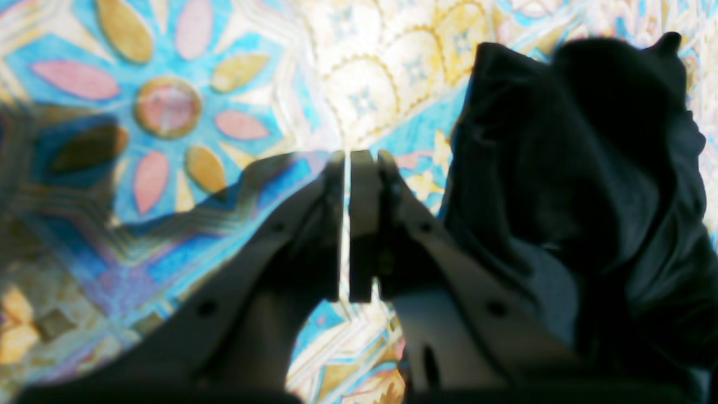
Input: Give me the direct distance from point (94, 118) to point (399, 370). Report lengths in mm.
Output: approx. 160 millimeters
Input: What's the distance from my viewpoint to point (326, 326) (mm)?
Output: approx. 147 millimeters
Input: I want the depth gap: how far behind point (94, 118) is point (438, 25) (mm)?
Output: approx. 51 millimeters
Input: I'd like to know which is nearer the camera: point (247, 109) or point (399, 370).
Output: point (247, 109)
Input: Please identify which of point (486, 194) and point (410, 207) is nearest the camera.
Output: point (410, 207)
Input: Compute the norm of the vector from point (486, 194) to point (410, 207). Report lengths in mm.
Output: approx. 87 millimeters
